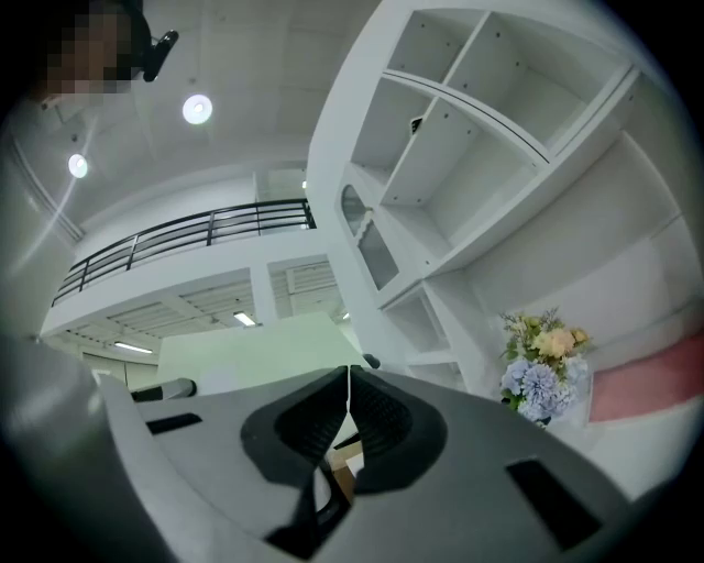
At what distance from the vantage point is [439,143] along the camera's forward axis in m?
0.372

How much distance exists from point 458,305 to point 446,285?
7.2 centimetres

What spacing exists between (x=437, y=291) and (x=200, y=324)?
3.545 meters

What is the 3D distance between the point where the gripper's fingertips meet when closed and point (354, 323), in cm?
162.6

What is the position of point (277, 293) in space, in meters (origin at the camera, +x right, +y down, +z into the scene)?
(-1.264, 0.158, 2.718)

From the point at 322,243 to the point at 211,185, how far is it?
2.793 m

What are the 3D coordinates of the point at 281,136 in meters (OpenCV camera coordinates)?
(-1.603, -3.363, 2.890)

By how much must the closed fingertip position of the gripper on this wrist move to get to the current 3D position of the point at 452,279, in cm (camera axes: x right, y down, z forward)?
(34.1, -6.6, 39.2)

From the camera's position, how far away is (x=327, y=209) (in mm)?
1711

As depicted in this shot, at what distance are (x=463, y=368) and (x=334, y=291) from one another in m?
3.275

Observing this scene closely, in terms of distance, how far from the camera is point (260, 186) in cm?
306.2

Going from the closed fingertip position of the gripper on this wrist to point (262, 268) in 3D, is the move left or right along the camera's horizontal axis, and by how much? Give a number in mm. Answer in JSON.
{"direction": "left", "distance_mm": 985}

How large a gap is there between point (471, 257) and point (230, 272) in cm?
208.8

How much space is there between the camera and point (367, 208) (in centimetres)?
59.9

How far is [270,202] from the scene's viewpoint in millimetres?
2370

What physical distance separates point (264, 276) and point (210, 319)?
1.842 metres

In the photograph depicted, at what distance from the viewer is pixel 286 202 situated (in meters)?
2.455

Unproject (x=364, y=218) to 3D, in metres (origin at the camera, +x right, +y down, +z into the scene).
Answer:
(0.054, -0.264, 0.641)

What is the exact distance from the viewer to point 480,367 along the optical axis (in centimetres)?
38.9

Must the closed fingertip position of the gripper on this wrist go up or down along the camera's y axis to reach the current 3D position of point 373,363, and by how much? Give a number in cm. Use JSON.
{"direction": "down", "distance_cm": 44.5}

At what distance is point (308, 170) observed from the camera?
2135 mm

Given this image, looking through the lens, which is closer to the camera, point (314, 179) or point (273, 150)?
point (314, 179)

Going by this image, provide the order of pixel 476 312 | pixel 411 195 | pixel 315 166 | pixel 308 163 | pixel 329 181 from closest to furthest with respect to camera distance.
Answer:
1. pixel 476 312
2. pixel 411 195
3. pixel 329 181
4. pixel 315 166
5. pixel 308 163

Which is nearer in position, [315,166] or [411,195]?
[411,195]

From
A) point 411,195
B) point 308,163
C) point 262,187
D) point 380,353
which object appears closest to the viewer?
point 411,195

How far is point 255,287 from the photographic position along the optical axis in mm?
1619

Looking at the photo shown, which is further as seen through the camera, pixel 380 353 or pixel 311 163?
pixel 311 163
